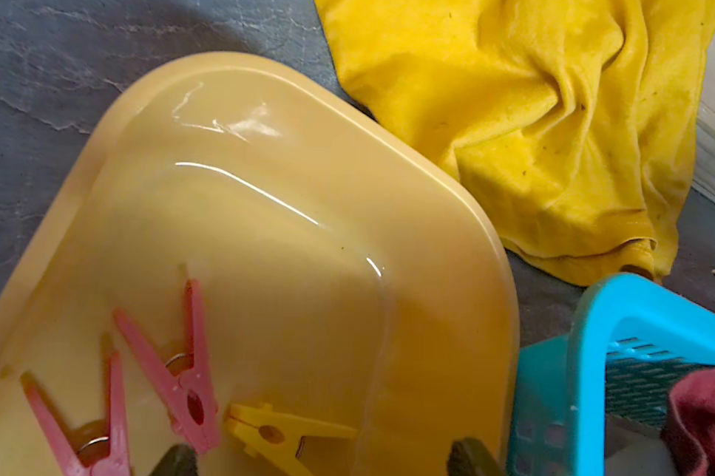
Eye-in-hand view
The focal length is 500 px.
To centre the red-pink clothespin at pixel (185,389) in a zoomed-in view, which direction should the image itself be dragged, left or right?
=> right
Because of the yellow tray at pixel (234,182), which side of the frame is the safe lane, right or left?
=> right
